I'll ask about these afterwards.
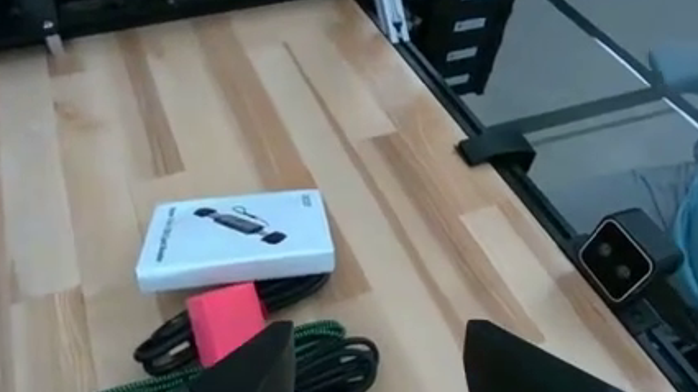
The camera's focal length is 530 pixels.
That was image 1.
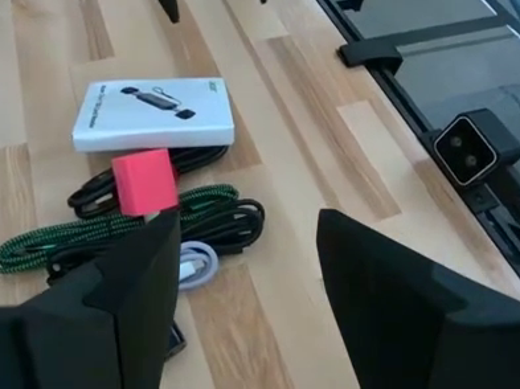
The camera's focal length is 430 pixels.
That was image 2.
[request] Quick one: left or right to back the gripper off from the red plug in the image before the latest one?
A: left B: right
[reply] B: right
